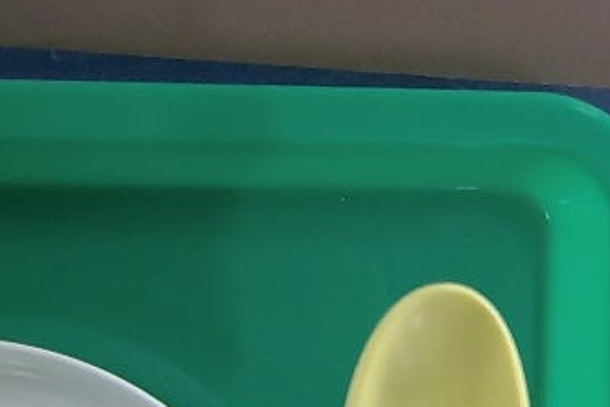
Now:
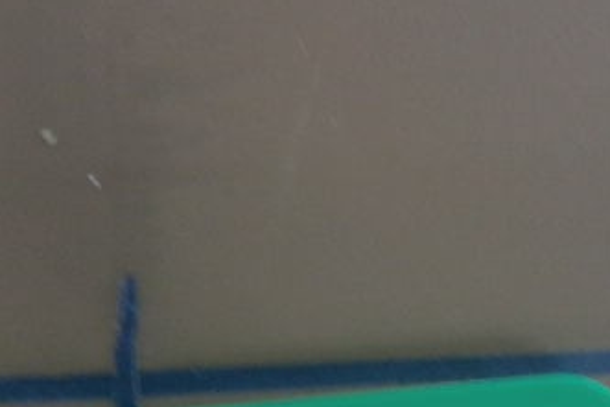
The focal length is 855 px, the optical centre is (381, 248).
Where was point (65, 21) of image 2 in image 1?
out of view
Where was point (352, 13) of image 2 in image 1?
out of view
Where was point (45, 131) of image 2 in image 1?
out of view
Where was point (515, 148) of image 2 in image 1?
out of view
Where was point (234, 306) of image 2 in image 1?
out of view
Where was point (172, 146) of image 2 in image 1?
out of view
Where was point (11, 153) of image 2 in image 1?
out of view
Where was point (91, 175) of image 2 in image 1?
out of view
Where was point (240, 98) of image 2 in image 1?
out of view
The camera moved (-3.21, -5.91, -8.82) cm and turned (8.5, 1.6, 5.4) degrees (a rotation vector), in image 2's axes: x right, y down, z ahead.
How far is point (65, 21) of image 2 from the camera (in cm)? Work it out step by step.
Same point in image 1: out of view, so can't triangulate
Estimated depth: about 34.7 cm
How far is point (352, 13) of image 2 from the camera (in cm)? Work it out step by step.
Same point in image 1: out of view, so can't triangulate
Estimated depth: about 36.2 cm
